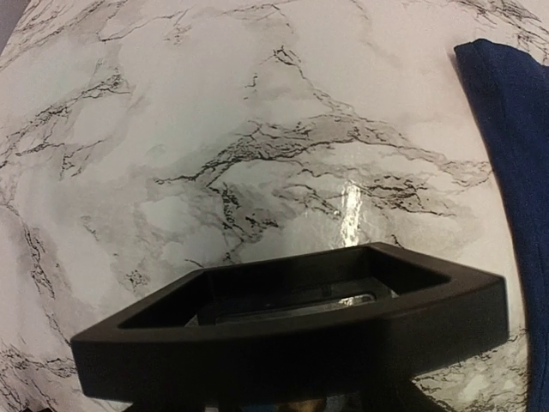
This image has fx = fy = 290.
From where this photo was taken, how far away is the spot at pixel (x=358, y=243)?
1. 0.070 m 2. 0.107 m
2
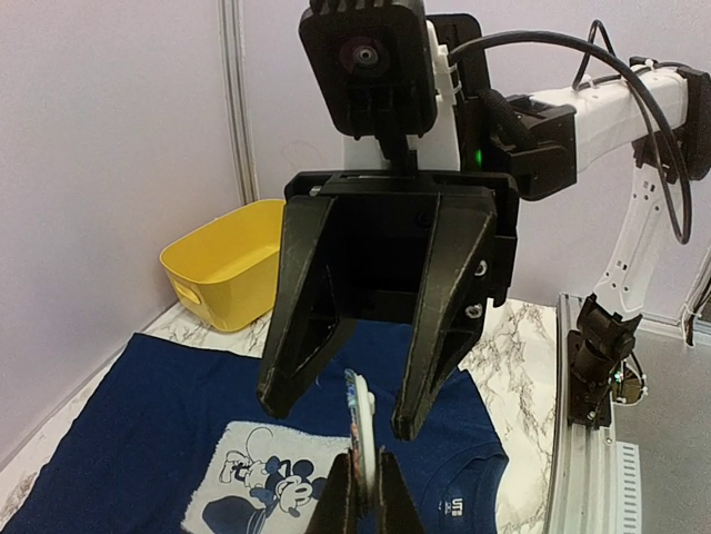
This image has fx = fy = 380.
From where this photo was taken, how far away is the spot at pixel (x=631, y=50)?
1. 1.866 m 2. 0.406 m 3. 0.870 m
2
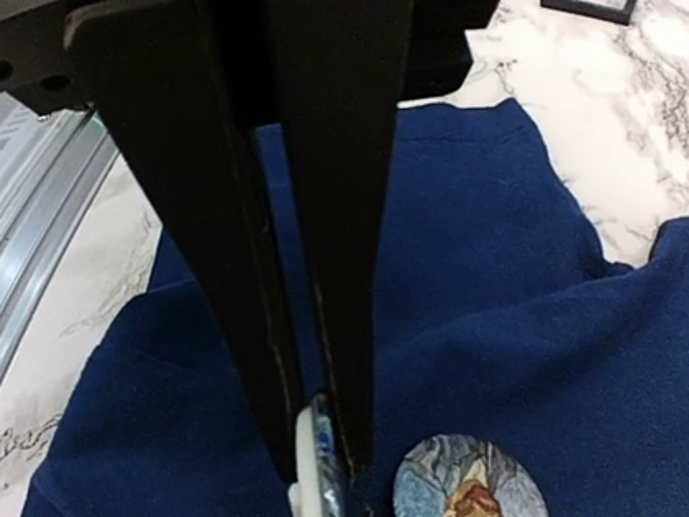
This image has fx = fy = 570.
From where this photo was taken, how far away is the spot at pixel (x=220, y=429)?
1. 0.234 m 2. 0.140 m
2
